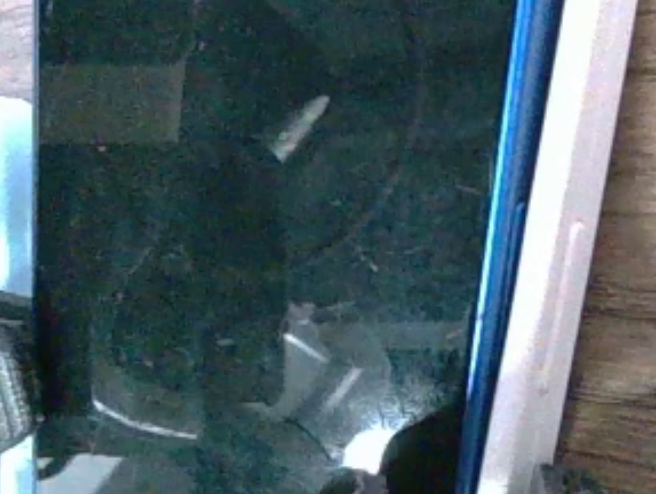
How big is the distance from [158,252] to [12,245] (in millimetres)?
63

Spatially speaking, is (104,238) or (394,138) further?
(104,238)

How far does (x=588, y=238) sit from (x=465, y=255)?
1.4cm

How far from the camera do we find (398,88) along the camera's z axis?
0.09 m

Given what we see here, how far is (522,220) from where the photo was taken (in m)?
0.08

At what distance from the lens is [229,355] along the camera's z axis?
10.6cm

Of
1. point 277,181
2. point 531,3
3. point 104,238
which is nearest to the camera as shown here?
point 531,3

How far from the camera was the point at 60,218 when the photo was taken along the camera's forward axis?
0.405 ft

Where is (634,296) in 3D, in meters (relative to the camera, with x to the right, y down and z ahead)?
(0.032, 0.005, 0.089)

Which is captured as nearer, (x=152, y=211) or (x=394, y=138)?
(x=394, y=138)

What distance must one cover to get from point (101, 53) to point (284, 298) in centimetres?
4.0

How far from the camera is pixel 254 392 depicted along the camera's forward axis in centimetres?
10.5

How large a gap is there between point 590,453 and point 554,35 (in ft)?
0.15

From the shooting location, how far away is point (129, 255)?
116mm

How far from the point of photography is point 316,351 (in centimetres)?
9.8

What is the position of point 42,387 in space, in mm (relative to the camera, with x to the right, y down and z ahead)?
(-39, 19, 132)

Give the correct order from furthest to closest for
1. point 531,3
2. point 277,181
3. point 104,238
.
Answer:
point 104,238 > point 277,181 > point 531,3

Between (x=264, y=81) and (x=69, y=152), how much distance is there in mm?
36

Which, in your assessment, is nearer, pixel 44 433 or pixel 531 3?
pixel 531 3

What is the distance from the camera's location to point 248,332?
0.341 ft

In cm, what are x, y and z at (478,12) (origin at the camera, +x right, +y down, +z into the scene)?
(1.4, -2.1, 7.9)

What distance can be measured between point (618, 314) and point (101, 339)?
6.7 centimetres

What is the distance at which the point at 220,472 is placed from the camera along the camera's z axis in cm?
11.0
